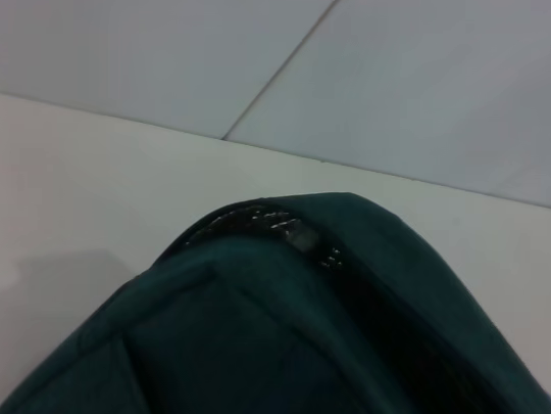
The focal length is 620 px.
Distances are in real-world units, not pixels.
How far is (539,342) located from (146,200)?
0.434 meters

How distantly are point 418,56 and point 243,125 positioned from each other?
145 millimetres

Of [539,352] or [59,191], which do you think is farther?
[539,352]

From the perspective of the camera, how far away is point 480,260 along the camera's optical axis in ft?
2.162

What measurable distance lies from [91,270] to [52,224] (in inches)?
1.42

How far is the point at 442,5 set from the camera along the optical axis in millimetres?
435

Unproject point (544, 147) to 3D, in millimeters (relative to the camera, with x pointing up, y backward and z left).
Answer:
(63, -674, -285)

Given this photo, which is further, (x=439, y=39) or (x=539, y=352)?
(x=539, y=352)

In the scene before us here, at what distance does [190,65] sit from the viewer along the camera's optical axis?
422mm

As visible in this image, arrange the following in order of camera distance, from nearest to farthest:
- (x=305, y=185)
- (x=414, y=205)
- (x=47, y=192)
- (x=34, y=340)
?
(x=34, y=340) → (x=47, y=192) → (x=305, y=185) → (x=414, y=205)

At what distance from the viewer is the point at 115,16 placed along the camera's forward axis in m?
0.368

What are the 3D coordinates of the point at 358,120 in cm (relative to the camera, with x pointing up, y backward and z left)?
(7.5, -53.7, -7.1)

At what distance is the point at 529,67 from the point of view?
53.2cm

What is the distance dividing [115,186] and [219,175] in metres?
0.096

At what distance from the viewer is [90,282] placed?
0.361m

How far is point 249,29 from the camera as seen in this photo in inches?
15.93

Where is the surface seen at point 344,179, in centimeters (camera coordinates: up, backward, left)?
(2.6, -59.0, -6.5)

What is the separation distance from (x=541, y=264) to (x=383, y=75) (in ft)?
1.230

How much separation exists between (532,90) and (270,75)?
0.258 m

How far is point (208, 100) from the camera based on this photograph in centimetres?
46.0

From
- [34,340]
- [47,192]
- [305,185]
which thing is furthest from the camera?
[305,185]

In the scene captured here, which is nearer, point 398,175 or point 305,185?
point 305,185

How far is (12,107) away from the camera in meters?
0.400
